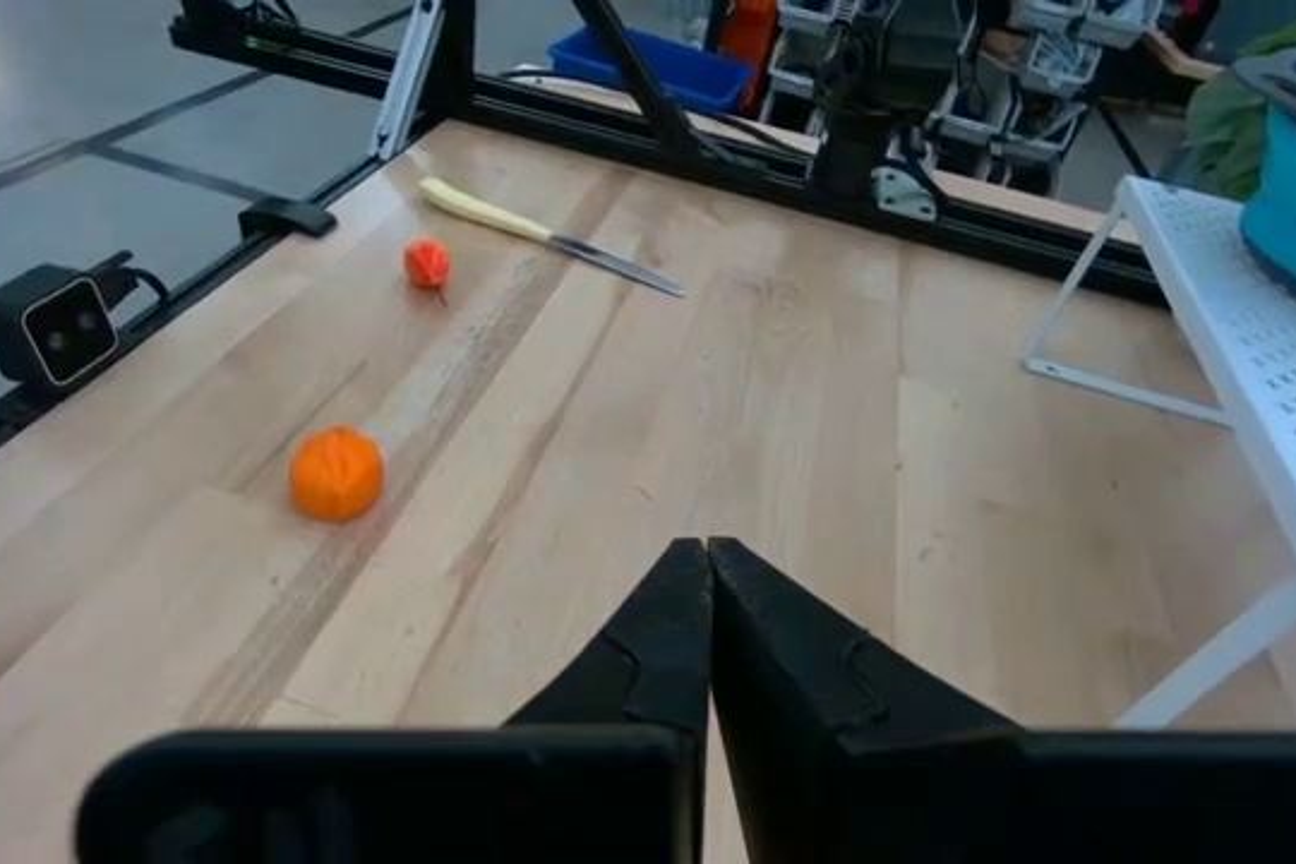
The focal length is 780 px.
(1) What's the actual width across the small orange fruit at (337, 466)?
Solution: 39 millimetres
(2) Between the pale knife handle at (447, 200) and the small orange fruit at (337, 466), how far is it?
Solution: 296 millimetres
